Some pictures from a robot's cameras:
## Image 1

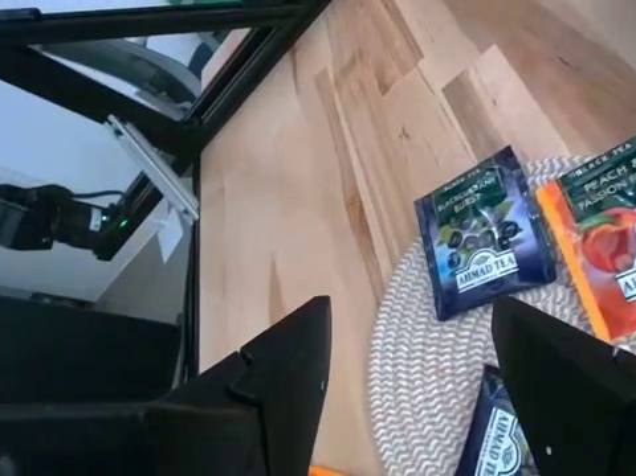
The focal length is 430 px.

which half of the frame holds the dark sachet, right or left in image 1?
Right.
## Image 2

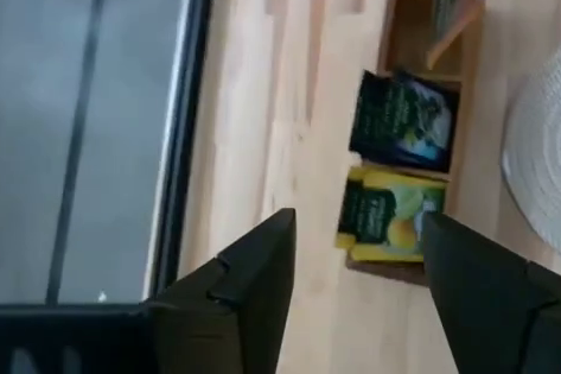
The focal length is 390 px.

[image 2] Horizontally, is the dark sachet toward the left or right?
Right.
